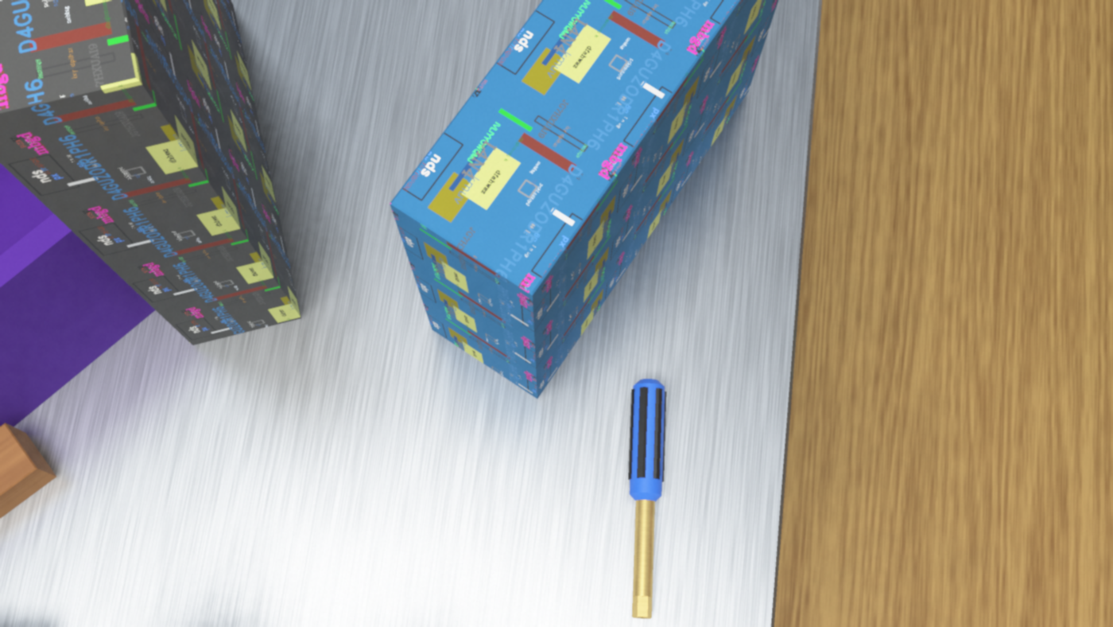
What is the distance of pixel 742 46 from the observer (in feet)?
1.907

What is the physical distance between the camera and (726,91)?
61.8 centimetres

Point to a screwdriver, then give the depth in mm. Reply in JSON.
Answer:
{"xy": [645, 483], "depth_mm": 619}

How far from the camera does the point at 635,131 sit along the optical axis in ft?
1.612

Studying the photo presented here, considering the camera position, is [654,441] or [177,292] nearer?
[177,292]

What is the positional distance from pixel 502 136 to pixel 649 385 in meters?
0.187

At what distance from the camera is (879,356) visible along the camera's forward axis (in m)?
1.550

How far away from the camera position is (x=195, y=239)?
526 millimetres

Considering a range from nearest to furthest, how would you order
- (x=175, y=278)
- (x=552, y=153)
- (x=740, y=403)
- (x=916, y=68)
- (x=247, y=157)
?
(x=552, y=153), (x=175, y=278), (x=247, y=157), (x=740, y=403), (x=916, y=68)

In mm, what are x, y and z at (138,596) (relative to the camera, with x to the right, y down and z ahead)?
(-200, 135, 619)

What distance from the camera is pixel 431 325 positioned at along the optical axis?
647 millimetres

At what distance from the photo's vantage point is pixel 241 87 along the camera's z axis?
0.648 metres

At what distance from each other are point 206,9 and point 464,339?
194 millimetres

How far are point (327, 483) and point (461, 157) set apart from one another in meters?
0.218

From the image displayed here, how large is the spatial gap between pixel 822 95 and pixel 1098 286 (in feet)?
1.347

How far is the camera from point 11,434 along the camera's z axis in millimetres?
614

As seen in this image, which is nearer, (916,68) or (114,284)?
(114,284)

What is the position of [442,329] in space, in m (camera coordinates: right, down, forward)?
(-0.056, 0.008, 0.637)
